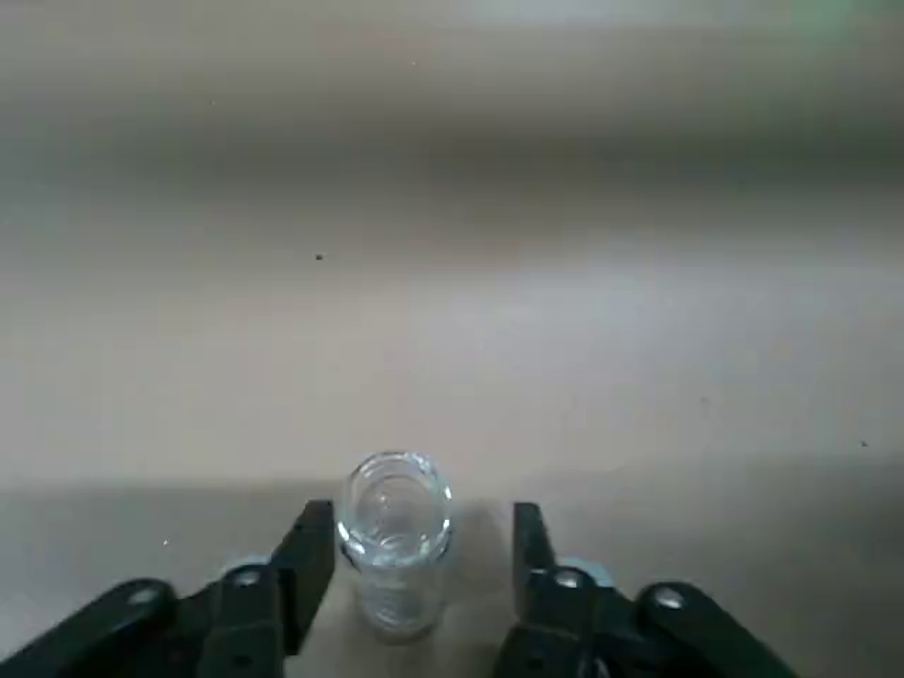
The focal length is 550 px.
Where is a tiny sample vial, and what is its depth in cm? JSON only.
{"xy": [393, 516], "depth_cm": 12.8}
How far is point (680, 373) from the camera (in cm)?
21.8
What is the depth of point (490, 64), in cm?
34.3
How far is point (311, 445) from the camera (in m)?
0.20
